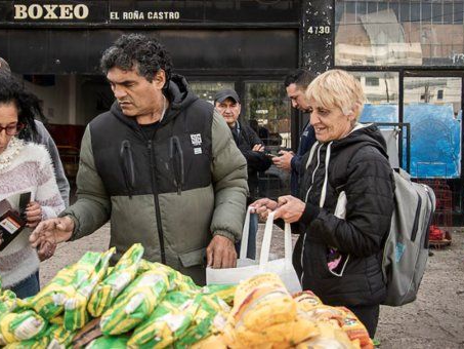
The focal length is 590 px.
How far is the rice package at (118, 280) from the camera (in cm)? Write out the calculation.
Edges: (143, 248), (89, 313)
Physical size ≈ 27.4 cm
Apparent size = √((143 − 89)² + (313 − 248)²) = 85 px
Distance = focal length × physical size / apparent size = 590 × 27.4 / 85 = 190.2 cm
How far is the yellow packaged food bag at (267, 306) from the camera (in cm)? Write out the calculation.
Edges: (230, 312), (296, 312)
Physical size ≈ 21.0 cm
Apparent size = 296 − 230 = 66 px
Distance = focal length × physical size / apparent size = 590 × 21.0 / 66 = 187.7 cm
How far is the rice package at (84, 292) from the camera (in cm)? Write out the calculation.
Edges: (96, 251), (70, 330)
Physical size ≈ 26.0 cm
Apparent size = √((96 − 70)² + (330 − 251)²) = 83 px
Distance = focal length × physical size / apparent size = 590 × 26.0 / 83 = 184.8 cm
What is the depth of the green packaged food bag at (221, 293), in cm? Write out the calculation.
Edges: (202, 289), (234, 296)
Physical size ≈ 12.3 cm
Apparent size = √((234 − 202)² + (296 − 289)²) = 33 px
Distance = focal length × physical size / apparent size = 590 × 12.3 / 33 = 219.9 cm
